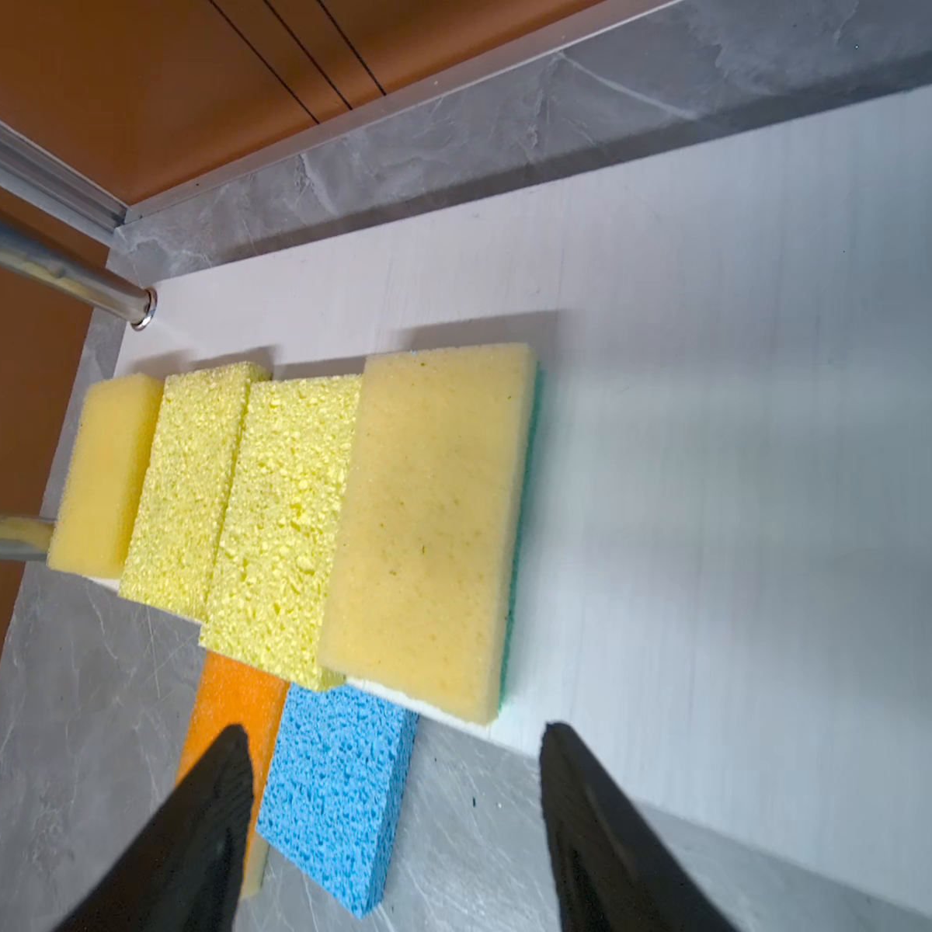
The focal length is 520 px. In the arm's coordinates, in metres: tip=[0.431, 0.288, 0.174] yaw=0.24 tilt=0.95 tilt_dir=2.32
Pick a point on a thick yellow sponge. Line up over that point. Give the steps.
Thick yellow sponge: at (419, 590)
Going straight down, the gripper lands at: (552, 700)
Error right in the picture: about -0.035 m
Error up in the picture: about 0.032 m
Picture right, in the arm's axes = (cos(yaw), sin(yaw)) = (cos(0.24), sin(0.24)) = (0.971, 0.238)
Picture up, in the arm's axes = (-sin(yaw), cos(yaw)) = (-0.238, 0.971)
Move = error right * picture right + error up * picture up = -0.035 * (0.971, 0.238) + 0.032 * (-0.238, 0.971) = (-0.042, 0.023) m
New position = tip + move = (0.431, 0.288) + (-0.042, 0.023) = (0.389, 0.311) m
Distance to move = sqrt((-0.042)^2 + 0.023^2) = 0.048 m
Lined up before the move (within 0.02 m)? 0.048 >= 0.02, so no
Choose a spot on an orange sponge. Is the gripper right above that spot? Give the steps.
Orange sponge: at (238, 697)
Going straight down, the gripper lands at: (552, 700)
Error right in the picture: about -0.201 m
Error up in the picture: about -0.011 m
Picture right, in the arm's axes = (cos(yaw), sin(yaw)) = (cos(0.24), sin(0.24)) = (0.971, 0.238)
Picture up, in the arm's axes = (-sin(yaw), cos(yaw)) = (-0.238, 0.971)
Move = error right * picture right + error up * picture up = -0.201 * (0.971, 0.238) + (-0.011) * (-0.238, 0.971) = (-0.193, -0.059) m
New position = tip + move = (0.431, 0.288) + (-0.193, -0.059) = (0.238, 0.229) m
Distance to move = sqrt((-0.193)^2 + (-0.059)^2) = 0.202 m
Lined up (within 0.02 m)? 0.202 >= 0.02, so no
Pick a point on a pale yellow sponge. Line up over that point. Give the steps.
Pale yellow sponge: at (274, 558)
Going straight down, the gripper lands at: (552, 700)
Error right in the picture: about -0.112 m
Error up in the picture: about 0.049 m
Picture right, in the arm's axes = (cos(yaw), sin(yaw)) = (cos(0.24), sin(0.24)) = (0.971, 0.238)
Picture up, in the arm's axes = (-sin(yaw), cos(yaw)) = (-0.238, 0.971)
Move = error right * picture right + error up * picture up = -0.112 * (0.971, 0.238) + 0.049 * (-0.238, 0.971) = (-0.120, 0.021) m
New position = tip + move = (0.431, 0.288) + (-0.120, 0.021) = (0.311, 0.309) m
Distance to move = sqrt((-0.120)^2 + 0.021^2) = 0.122 m
Lined up before the move (within 0.02 m)? 0.122 >= 0.02, so no
